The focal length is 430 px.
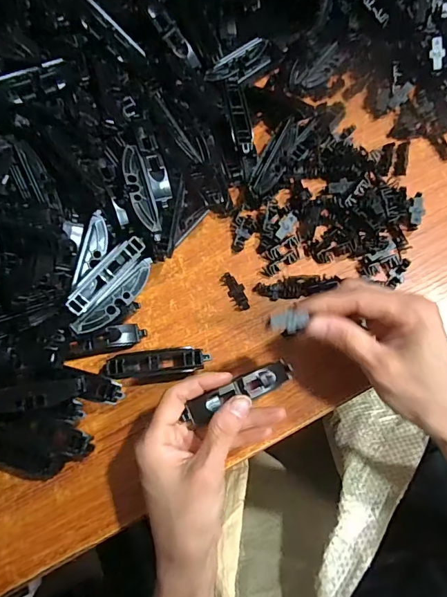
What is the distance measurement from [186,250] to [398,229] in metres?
0.19

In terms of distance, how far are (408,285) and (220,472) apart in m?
0.22

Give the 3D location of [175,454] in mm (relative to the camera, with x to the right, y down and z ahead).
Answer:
(-30, 99, 274)

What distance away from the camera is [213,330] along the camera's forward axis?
1.165 ft

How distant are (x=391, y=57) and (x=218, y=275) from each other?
27.0 centimetres

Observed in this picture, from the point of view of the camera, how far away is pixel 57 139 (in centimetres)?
33.5

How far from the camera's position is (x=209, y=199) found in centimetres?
34.4

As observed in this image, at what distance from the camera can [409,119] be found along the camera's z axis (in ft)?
1.29

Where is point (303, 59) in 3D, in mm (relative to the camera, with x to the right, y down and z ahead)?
(78, -231, 407)

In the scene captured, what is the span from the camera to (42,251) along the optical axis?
335 mm

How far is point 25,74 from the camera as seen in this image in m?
0.34

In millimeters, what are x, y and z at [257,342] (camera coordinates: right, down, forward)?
(28, 36, 350)

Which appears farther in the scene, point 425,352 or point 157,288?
point 157,288

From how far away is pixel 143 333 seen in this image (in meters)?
0.35

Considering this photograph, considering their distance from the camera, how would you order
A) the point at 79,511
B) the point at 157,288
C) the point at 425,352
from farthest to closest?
the point at 157,288, the point at 79,511, the point at 425,352

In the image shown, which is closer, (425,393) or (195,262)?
(425,393)

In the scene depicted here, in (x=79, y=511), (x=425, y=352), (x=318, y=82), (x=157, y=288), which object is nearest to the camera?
(x=425, y=352)

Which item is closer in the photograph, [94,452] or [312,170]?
[94,452]

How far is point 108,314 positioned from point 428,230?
11.05 inches

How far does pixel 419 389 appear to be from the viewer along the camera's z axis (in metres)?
0.25

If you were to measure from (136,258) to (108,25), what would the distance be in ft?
0.68

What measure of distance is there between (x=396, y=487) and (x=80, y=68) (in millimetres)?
448

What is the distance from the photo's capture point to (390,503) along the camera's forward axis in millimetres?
357
